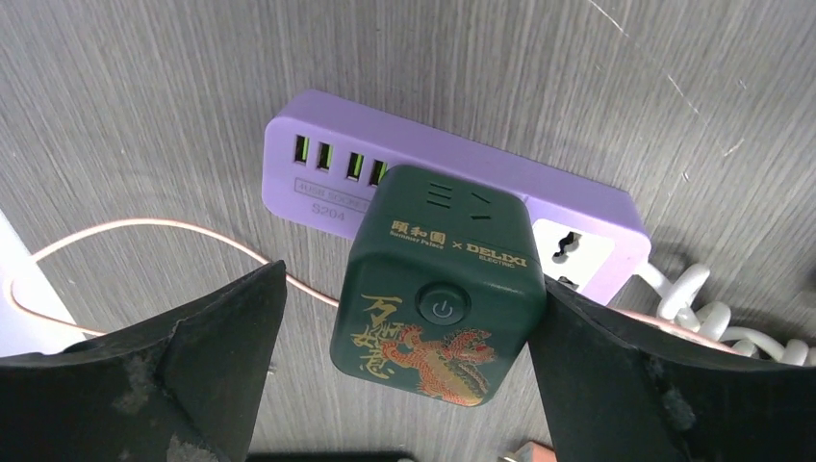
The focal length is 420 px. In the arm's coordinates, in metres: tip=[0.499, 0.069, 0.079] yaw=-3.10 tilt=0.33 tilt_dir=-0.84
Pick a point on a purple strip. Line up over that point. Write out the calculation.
Purple strip: at (577, 206)
Spot straight below the gripper: (401, 279)
Error right in the image ≈ 0.062 m
Error up in the image ≈ 0.015 m
Image right, in the arm's axes = (cos(yaw), sin(yaw)) = (cos(-3.10), sin(-3.10)) = (-0.999, -0.042)
Image up, in the arm's axes = (-sin(yaw), cos(yaw)) = (0.042, -0.999)
Move = error right · image right + error up · image up = 0.062 · (-0.999, -0.042) + 0.015 · (0.042, -0.999) = (-0.061, -0.018) m
New position = tip + move = (0.499, 0.069) + (-0.061, -0.018) = (0.438, 0.051) m
Distance to move = √((-0.061)² + (-0.018)²) = 0.064 m
Lined up before the move (within 0.02 m)? 0.064 ≥ 0.02, so no
